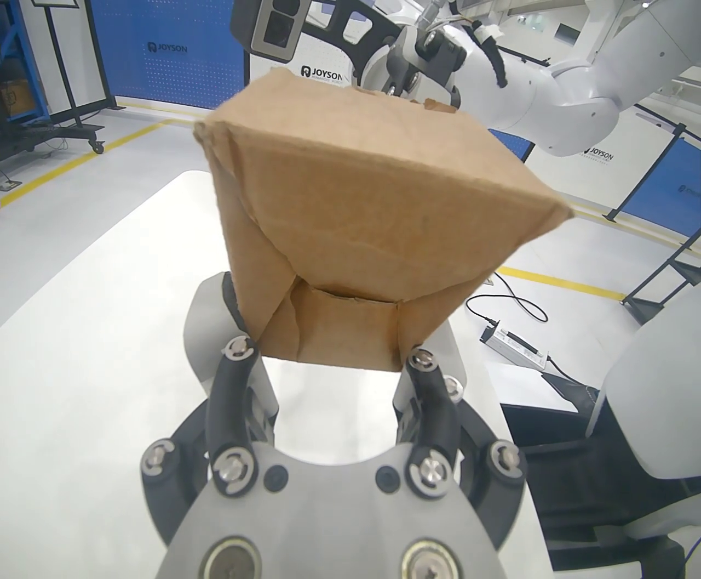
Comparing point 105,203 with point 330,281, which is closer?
point 330,281

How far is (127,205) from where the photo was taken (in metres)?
1.439

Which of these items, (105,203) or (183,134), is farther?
(183,134)

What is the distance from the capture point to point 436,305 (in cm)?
7.9

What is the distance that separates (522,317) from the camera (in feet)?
4.501

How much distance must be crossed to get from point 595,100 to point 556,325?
1470 millimetres

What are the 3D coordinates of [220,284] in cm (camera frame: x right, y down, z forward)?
(-4.7, -0.4, 10.6)

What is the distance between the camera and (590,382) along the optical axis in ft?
3.672

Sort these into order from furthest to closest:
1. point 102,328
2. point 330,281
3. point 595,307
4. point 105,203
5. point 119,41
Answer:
point 119,41
point 595,307
point 105,203
point 102,328
point 330,281

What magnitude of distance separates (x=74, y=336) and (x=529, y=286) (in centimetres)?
200.0

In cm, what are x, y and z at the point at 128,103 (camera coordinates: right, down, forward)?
(-221.8, -205.1, 262.1)

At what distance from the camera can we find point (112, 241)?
382 mm

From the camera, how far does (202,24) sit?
2125mm

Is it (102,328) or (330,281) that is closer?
(330,281)

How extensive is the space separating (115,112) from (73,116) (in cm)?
50.3

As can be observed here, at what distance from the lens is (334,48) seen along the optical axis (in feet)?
7.185

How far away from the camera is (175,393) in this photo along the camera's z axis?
255 millimetres

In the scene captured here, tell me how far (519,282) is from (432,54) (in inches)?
72.78

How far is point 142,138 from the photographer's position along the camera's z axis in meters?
2.139

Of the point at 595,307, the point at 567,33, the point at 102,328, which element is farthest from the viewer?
the point at 567,33

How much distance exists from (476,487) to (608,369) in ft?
5.762

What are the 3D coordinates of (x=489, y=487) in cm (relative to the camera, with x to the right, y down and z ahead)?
(4.0, 4.9, 6.4)

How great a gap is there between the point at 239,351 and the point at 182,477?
3.6 cm
